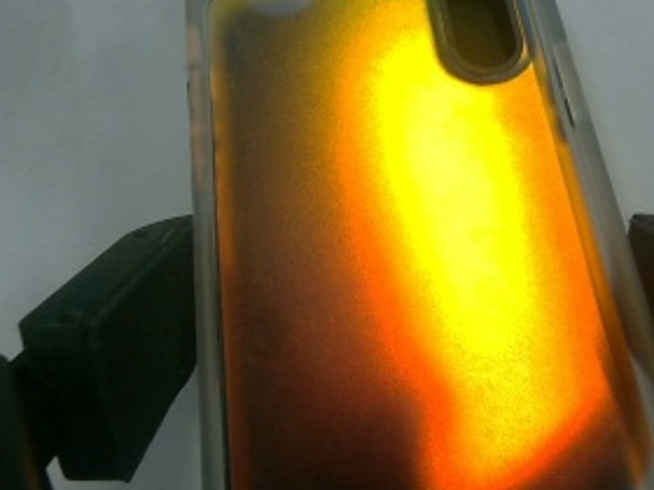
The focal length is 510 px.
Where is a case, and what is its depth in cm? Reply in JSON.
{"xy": [440, 397], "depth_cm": 7.9}
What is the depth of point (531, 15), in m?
0.11
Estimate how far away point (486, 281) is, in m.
0.09
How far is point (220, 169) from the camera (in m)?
0.09
